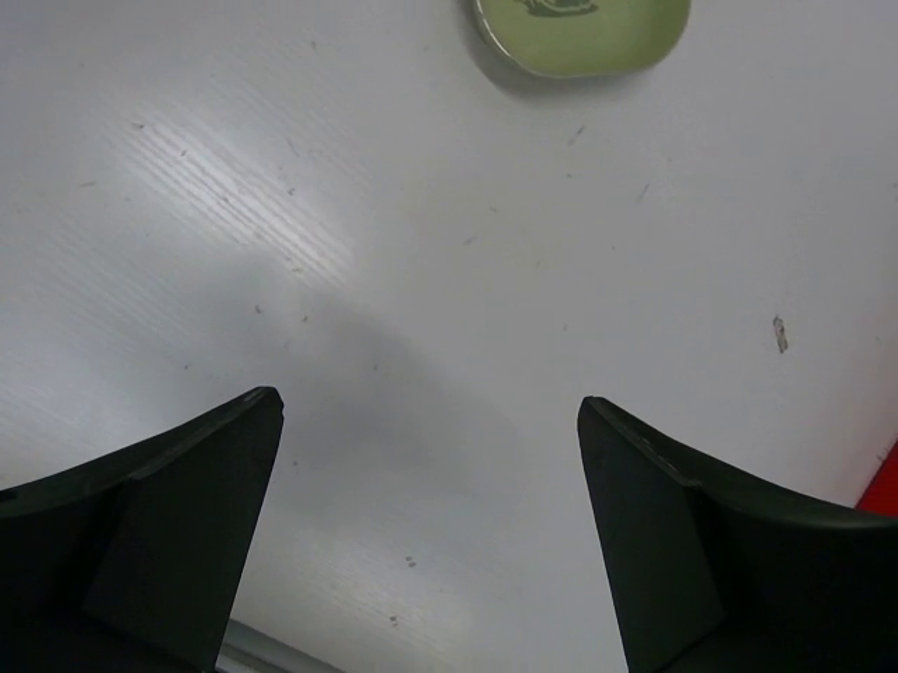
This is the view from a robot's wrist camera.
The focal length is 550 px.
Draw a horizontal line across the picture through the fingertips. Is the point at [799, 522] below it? Yes.
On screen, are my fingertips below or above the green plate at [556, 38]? The fingertips appear below the green plate at [556, 38] in the picture.
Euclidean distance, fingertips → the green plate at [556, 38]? Around 11.4 in, I'd say.
